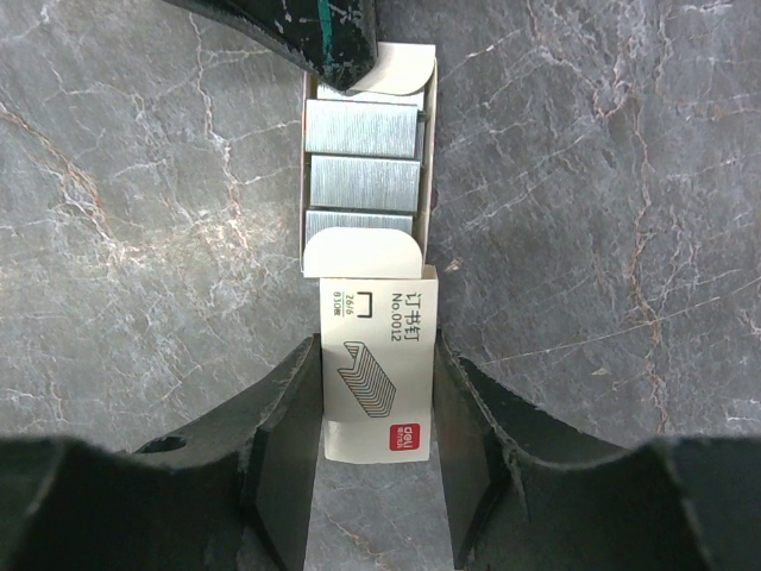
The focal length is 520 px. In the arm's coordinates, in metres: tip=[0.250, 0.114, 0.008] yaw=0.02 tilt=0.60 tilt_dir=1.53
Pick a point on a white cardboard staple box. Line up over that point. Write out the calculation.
White cardboard staple box: pixel (365, 262)
Where the gripper would land: (377, 345)
Gap right in the picture ≈ -0.003 m
Gap up in the picture ≈ 0.029 m
Picture right, in the arm's axes = (cos(yaw), sin(yaw)) = (cos(0.02), sin(0.02)) = (1.000, 0.020)
Picture up, in the arm's axes = (-sin(yaw), cos(yaw)) = (-0.020, 1.000)
Move = gap right · picture right + gap up · picture up = -0.003 · (1.000, 0.020) + 0.029 · (-0.020, 1.000) = (-0.004, 0.029) m
Goal = tip + move = (0.250, 0.114) + (-0.004, 0.029) = (0.246, 0.143) m
Length of the move = √((-0.004)² + 0.029²) = 0.029 m
Lined up before the move (within 0.02 m)? 0.029 ≥ 0.02, so no
